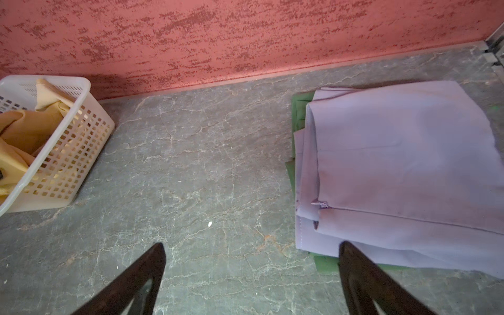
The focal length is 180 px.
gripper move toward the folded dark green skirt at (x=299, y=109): Right by 84 mm / up by 17 mm / forward by 242 mm
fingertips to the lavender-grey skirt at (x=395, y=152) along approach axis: 131 mm
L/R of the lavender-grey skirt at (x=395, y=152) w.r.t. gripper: Right
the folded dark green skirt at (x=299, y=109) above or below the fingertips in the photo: Above
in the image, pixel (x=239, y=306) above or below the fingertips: Below
